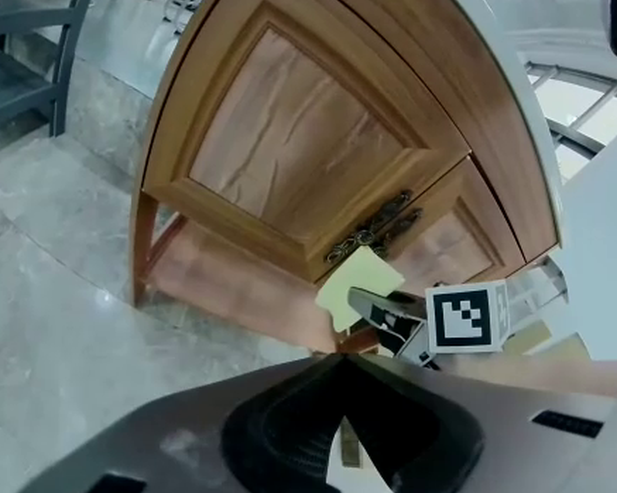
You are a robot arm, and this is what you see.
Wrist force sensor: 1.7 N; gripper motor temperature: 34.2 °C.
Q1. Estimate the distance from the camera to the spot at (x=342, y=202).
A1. 238 mm.

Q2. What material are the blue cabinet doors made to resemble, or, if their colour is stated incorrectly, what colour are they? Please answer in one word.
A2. Brown

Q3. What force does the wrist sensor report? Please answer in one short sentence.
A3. The wrist sensor reports a force of 1.7 N.

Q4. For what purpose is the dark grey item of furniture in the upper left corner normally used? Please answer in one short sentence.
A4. It is normally used for sitting.

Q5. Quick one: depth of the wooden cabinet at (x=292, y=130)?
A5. 193 mm.

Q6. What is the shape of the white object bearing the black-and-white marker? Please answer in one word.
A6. Cube

